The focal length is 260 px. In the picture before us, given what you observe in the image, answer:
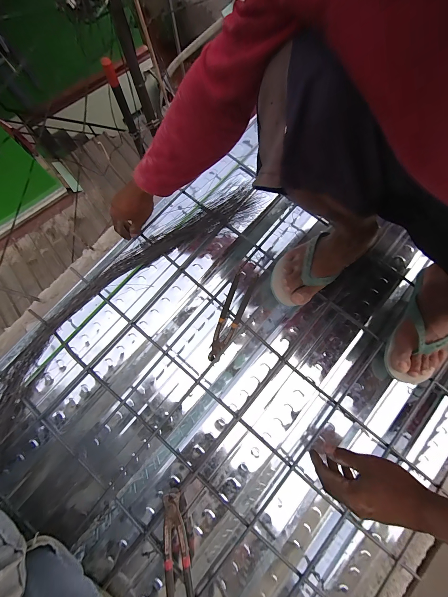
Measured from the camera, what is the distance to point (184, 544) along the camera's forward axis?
463mm

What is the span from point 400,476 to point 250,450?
26.4cm

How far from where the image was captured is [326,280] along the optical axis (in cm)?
53.4

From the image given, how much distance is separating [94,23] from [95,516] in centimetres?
271.7

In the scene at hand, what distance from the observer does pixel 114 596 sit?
474mm

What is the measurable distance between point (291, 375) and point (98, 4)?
2.52m

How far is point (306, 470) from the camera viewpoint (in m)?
0.66

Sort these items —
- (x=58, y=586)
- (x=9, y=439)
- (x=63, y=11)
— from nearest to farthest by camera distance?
(x=58, y=586), (x=9, y=439), (x=63, y=11)

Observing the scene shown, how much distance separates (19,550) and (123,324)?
1.183 feet

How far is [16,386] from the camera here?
1.784 feet

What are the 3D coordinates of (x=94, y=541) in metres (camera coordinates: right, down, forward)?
(-0.252, 0.468, 0.510)

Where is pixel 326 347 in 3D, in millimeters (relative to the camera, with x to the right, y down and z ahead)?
(223, 104, 560)

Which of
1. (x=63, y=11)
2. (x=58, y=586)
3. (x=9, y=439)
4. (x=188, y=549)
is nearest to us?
(x=58, y=586)

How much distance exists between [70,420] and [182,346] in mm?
274

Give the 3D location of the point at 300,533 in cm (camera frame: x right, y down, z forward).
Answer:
(14.8, 45.4, 51.4)

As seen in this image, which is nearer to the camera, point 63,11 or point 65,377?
point 65,377

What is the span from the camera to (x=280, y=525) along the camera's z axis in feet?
1.68

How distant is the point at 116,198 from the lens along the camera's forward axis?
1.633ft

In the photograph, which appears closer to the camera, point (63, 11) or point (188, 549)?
point (188, 549)

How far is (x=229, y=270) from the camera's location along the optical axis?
0.64 metres

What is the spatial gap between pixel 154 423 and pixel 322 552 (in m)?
0.41

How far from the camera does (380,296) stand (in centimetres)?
59.0
